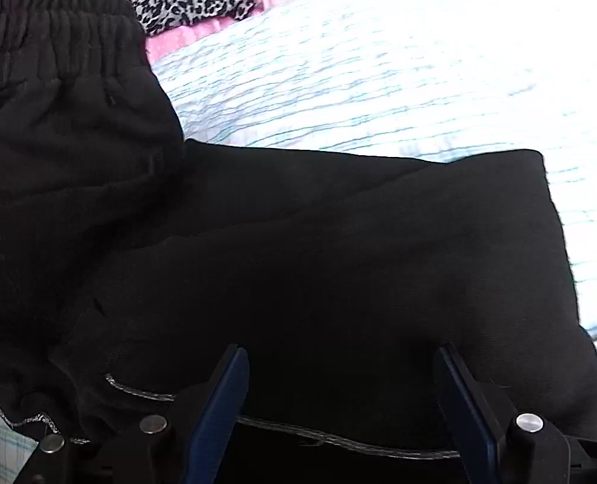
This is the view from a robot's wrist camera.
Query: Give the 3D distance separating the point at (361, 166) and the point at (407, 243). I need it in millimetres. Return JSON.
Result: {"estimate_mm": 77}
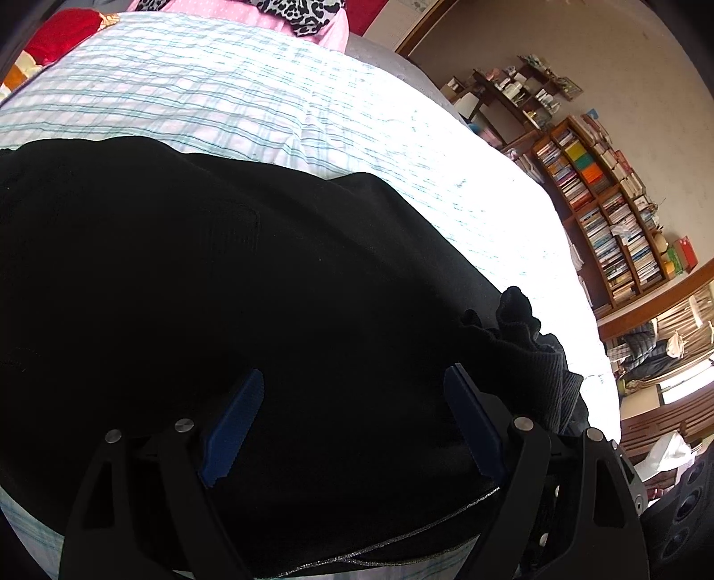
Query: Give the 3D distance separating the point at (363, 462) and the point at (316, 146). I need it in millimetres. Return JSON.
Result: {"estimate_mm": 272}
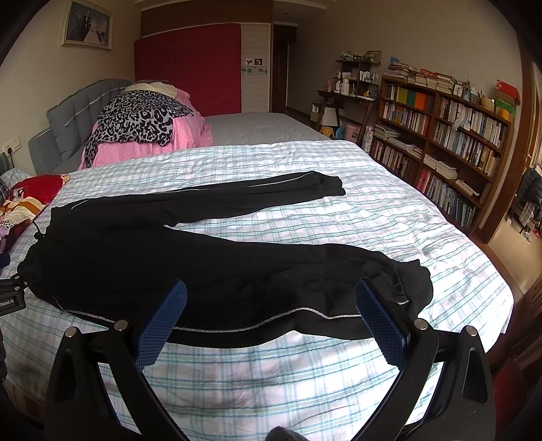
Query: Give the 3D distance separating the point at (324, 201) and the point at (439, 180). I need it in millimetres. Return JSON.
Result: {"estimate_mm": 1842}
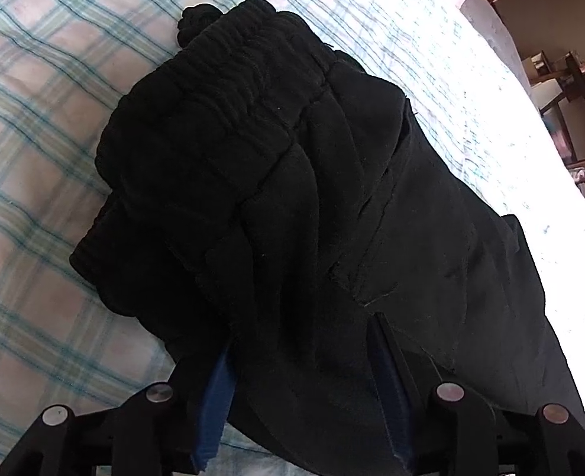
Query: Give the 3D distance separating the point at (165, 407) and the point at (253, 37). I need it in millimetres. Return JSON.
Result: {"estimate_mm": 120}
